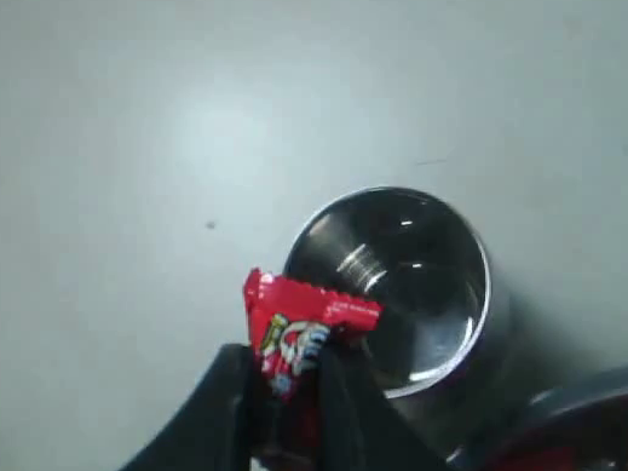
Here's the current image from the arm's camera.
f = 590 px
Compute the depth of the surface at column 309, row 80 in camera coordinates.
31.1cm
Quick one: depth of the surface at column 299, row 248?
20.2cm
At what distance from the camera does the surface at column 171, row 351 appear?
28.7cm
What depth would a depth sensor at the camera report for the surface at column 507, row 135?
26.7cm
